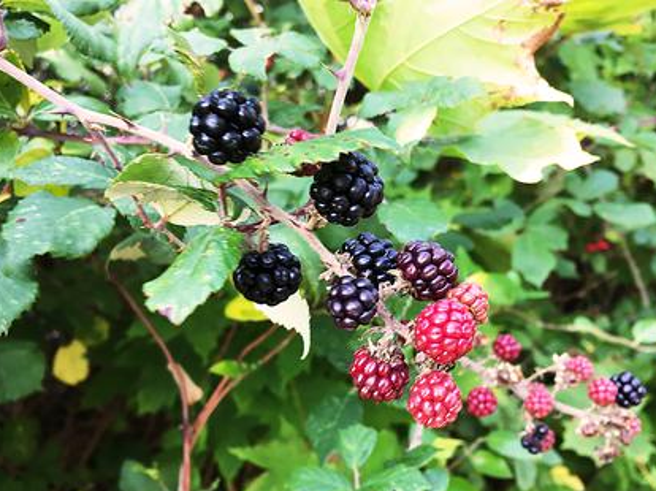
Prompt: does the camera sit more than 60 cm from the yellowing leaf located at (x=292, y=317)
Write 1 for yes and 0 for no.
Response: 0

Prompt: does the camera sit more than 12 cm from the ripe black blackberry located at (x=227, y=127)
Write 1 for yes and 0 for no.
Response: 1

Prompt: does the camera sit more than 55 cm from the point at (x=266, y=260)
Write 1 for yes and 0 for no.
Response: 0

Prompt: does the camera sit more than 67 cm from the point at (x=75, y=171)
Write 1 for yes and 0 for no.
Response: 0

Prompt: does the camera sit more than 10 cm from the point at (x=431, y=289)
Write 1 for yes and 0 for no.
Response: 1

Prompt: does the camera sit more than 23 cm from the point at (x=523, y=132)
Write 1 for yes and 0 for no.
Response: 1

